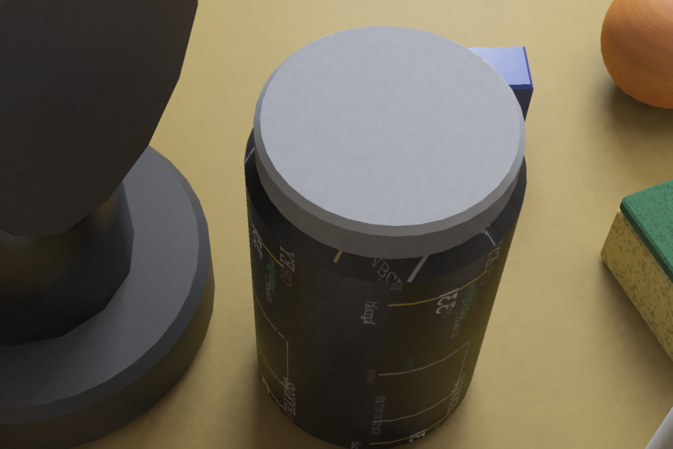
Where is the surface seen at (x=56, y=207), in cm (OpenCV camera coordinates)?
(-7.6, -0.5, 29.1)

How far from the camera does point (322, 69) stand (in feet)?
1.036

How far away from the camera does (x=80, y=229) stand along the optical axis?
34.8 cm

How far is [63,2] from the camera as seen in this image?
256mm

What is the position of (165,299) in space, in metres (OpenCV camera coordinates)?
(-0.063, 0.027, 0.393)

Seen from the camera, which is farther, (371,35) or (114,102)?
(371,35)

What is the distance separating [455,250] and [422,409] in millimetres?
93

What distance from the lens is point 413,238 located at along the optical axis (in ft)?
0.940

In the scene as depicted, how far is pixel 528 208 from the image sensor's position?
0.465 metres

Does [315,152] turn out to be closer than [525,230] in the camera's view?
Yes

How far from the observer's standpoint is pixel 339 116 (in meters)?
0.306

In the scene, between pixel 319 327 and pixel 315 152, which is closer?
pixel 315 152

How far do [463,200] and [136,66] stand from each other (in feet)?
0.324

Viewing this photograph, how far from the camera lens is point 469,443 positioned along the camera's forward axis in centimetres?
40.2

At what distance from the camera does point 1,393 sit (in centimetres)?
37.0

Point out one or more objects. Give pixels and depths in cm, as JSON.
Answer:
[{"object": "jar", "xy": [379, 229], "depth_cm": 28.5}]

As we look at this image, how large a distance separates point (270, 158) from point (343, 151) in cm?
2.0

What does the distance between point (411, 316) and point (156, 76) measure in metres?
0.103
